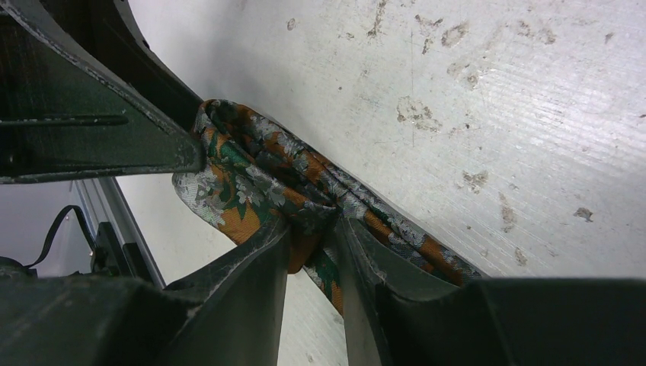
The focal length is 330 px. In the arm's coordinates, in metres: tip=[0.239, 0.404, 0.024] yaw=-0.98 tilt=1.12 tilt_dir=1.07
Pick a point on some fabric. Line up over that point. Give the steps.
Fabric: pixel (265, 181)
Spot straight below the gripper: (313, 223)
Error right in the image ≈ -0.012 m
Error up in the image ≈ 0.019 m
Image right, in the arm's axes = (cos(yaw), sin(yaw)) = (cos(-0.98), sin(-0.98)) = (0.557, -0.830)
Image up, in the arm's axes = (-sin(yaw), cos(yaw)) = (0.830, 0.557)
Move = error right × image right + error up × image up = -0.012 × (0.557, -0.830) + 0.019 × (0.830, 0.557) = (0.009, 0.021) m
Target = tip + move = (0.239, 0.404) + (0.009, 0.021) = (0.248, 0.425) m
Distance to move = √(0.009² + 0.021²) = 0.023 m
Already lined up (within 0.02 m)? 0.023 ≥ 0.02, so no
